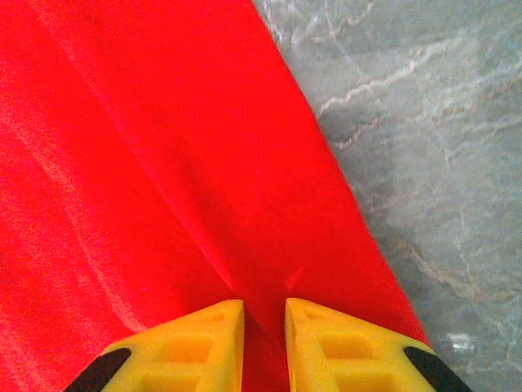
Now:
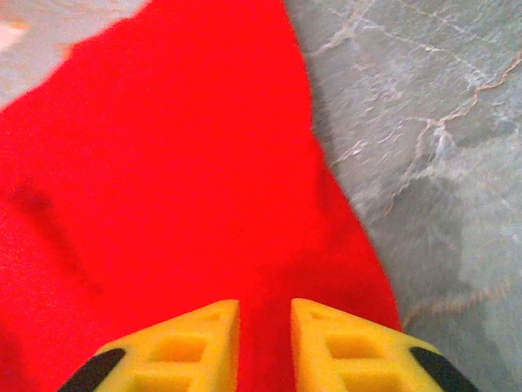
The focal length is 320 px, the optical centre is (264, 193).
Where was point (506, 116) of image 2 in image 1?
out of view
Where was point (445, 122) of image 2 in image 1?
out of view
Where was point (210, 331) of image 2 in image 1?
on the gripper
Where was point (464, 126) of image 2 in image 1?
out of view
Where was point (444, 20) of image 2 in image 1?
out of view
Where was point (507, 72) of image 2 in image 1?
out of view
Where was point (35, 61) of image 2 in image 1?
out of view
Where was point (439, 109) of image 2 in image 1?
out of view
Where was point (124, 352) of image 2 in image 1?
on the gripper
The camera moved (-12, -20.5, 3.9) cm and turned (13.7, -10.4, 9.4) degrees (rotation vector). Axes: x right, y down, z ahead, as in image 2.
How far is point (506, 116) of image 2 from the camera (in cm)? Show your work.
Same point in image 1: out of view, so can't triangulate
Estimated depth ≈ 9.0 cm
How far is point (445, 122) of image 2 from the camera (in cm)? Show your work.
Same point in image 1: out of view, so can't triangulate
Estimated depth ≈ 9.6 cm
